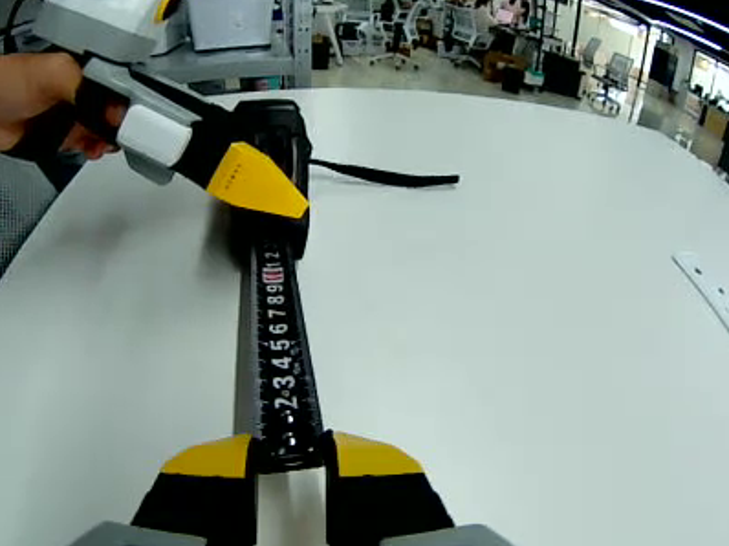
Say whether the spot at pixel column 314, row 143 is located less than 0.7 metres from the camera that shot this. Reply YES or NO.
YES.
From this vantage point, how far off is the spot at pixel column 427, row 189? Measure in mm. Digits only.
318
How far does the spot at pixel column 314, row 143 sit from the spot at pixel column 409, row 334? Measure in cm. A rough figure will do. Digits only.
25
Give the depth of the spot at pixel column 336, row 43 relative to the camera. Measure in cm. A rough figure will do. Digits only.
368
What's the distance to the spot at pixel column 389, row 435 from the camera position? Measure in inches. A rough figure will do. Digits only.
6
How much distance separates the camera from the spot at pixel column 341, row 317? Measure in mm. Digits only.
203
